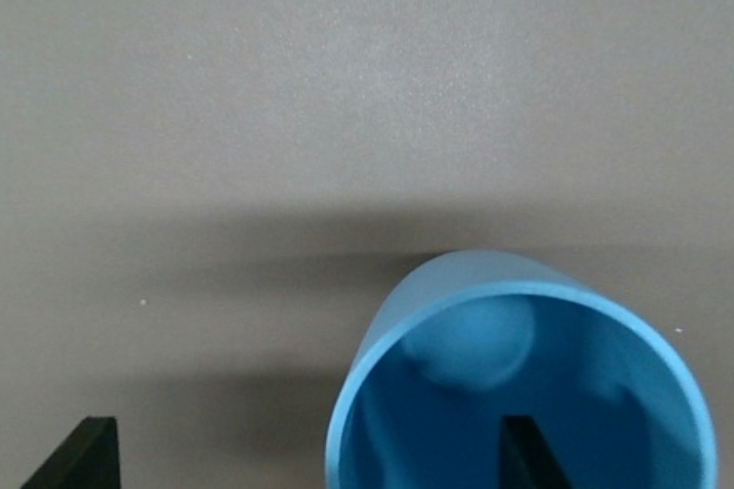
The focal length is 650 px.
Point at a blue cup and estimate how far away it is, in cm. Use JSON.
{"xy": [485, 336], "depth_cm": 23.8}
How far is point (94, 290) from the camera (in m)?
0.241
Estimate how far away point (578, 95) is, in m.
0.225
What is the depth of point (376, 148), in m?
0.230
